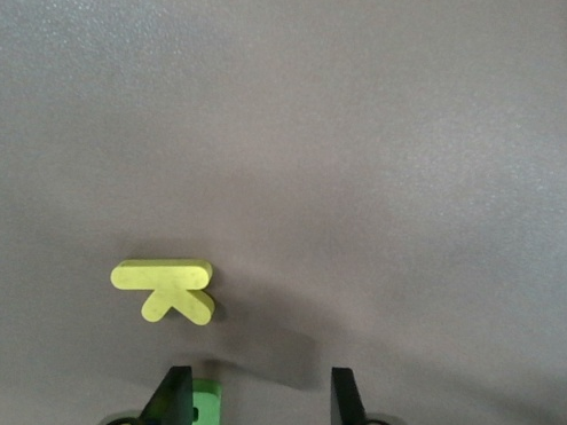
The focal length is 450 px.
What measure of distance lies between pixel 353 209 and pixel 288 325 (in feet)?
0.161

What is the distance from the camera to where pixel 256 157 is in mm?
150

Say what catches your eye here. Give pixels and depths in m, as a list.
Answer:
- green letter (199, 419): 0.161 m

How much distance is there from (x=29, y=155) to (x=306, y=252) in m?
0.099

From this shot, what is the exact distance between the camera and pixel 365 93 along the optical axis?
0.147 m

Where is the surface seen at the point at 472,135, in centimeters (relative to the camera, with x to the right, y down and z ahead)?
(6.3, -2.6, 14.9)

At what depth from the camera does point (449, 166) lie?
15.1cm

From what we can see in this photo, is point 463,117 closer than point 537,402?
Yes

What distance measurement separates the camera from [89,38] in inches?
5.63

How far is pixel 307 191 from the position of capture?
153mm

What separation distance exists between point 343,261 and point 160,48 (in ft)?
0.304

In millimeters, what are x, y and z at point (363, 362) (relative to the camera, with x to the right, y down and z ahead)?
(30, 57, 165)

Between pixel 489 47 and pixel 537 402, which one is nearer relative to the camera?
pixel 489 47

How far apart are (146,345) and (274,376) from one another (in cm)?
5.0

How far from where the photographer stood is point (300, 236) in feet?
0.510

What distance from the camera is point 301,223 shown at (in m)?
0.155

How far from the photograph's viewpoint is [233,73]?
14.5 centimetres
